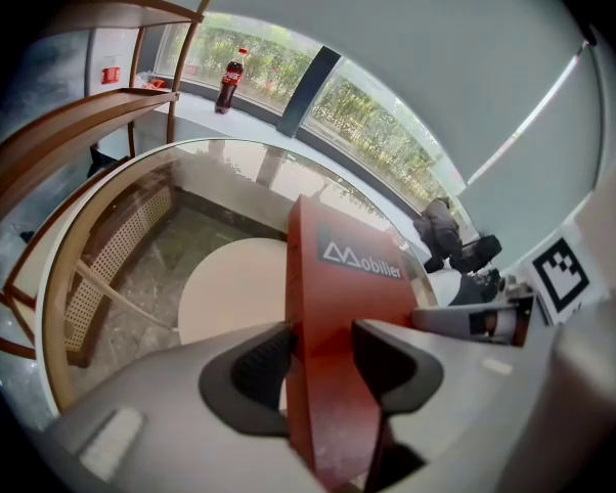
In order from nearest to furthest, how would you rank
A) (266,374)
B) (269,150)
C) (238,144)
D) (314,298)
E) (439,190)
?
(266,374) < (314,298) < (238,144) < (269,150) < (439,190)

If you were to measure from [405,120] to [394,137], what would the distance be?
102 millimetres

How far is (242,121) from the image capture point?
1.518ft

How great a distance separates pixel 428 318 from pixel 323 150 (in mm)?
725

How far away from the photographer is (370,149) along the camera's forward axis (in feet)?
2.19

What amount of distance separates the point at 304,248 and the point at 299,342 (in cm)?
7.6

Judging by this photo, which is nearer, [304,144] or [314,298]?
[314,298]

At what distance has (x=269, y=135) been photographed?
1.612 feet

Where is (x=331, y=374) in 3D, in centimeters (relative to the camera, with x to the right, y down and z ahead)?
(1.6, 10.1, 10.0)

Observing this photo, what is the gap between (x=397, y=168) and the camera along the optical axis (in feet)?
2.34

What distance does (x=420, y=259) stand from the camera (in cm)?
66.7

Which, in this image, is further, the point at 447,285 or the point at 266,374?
the point at 447,285

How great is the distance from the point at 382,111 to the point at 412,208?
0.56 m

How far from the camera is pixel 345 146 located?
66.8cm

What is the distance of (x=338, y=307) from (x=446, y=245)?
0.84 m

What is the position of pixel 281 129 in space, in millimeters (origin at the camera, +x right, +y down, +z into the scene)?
(-114, -477, 539)

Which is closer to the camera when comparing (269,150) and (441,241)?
(269,150)

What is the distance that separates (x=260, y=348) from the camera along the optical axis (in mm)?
77

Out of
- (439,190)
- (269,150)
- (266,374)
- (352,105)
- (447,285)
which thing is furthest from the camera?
(439,190)

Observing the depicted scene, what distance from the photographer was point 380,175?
0.76 m

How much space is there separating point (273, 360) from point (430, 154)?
1.01 metres

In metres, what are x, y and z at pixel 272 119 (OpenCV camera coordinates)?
(-0.160, -0.544, 0.546)

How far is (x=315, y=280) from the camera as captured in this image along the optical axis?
125 mm
